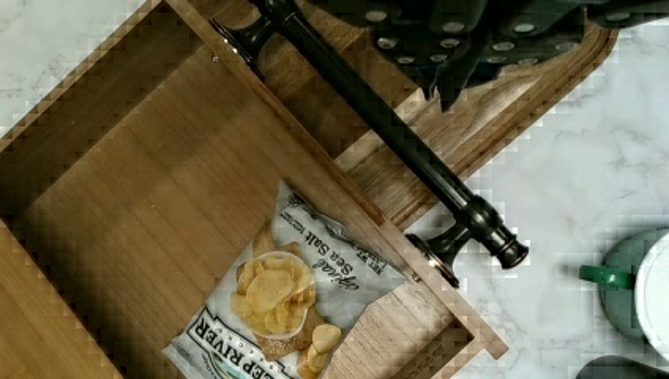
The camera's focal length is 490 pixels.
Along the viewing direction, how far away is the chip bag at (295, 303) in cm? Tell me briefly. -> Looks like 36.9 cm.
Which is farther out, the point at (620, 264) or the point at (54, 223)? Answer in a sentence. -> That would be the point at (54, 223).
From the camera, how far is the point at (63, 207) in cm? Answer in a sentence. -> I'd say 44.5 cm.
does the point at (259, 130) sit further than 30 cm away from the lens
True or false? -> True.
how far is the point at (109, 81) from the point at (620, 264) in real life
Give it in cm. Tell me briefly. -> Somewhere around 44.0 cm.
